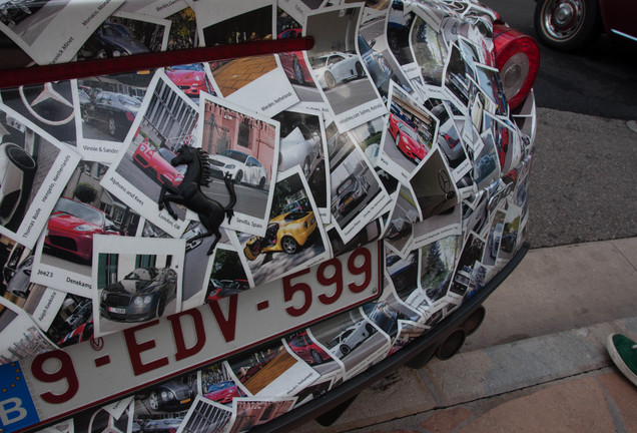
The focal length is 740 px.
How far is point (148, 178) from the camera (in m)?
0.932
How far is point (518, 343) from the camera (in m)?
1.836
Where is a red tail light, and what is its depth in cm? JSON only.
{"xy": [516, 62], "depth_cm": 152.7}
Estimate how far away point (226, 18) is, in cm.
100.6
